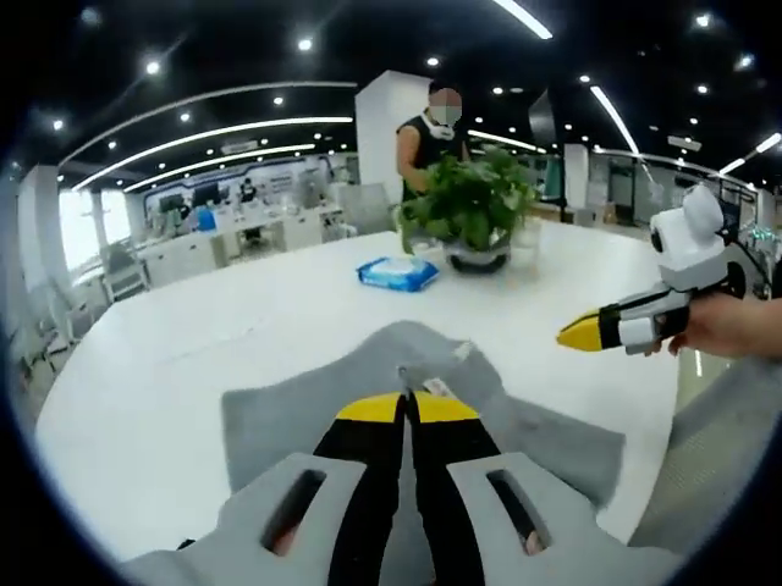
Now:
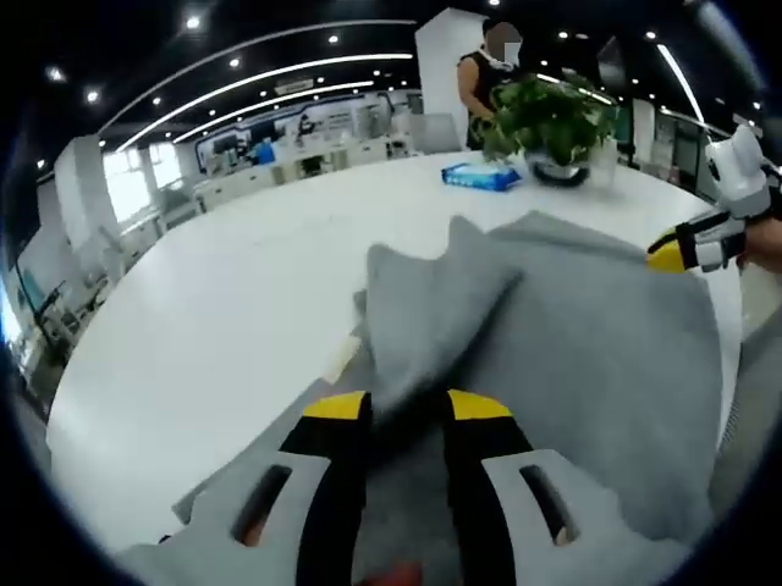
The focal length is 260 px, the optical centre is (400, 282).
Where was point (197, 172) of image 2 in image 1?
[143, 227]
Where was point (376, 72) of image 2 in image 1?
[317, 135]
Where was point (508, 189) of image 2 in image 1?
[423, 288]
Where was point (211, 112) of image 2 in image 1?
[161, 166]
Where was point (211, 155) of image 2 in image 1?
[157, 213]
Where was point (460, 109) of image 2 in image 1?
[395, 179]
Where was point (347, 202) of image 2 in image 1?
[267, 308]
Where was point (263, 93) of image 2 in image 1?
[210, 151]
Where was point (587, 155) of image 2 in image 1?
[507, 238]
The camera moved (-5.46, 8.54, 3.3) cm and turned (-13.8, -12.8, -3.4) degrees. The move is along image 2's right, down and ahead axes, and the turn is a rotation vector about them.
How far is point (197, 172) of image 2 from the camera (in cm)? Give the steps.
Match in image 1: (143, 227)
Lens distortion: too large to triangulate
Estimated depth ≈ 408.9 cm
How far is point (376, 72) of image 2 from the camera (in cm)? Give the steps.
Match in image 1: (317, 135)
Lens distortion: too large to triangulate
Estimated depth ≈ 442.7 cm
